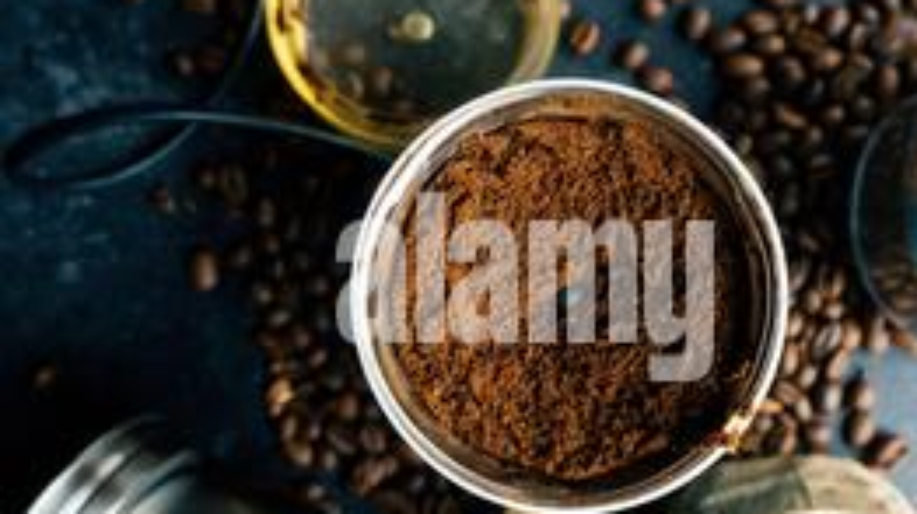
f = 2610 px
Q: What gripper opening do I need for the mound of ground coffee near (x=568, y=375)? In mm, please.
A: Close to 72 mm.
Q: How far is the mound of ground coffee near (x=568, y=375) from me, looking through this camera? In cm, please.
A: Maybe 51.5 cm.
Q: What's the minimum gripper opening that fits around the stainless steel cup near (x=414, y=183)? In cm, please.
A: My estimate is 8.6 cm.
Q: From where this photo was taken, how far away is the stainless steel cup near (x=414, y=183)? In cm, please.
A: It's 51.4 cm away.
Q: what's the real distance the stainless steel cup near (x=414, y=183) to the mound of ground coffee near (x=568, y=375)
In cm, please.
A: Approximately 4.9 cm.
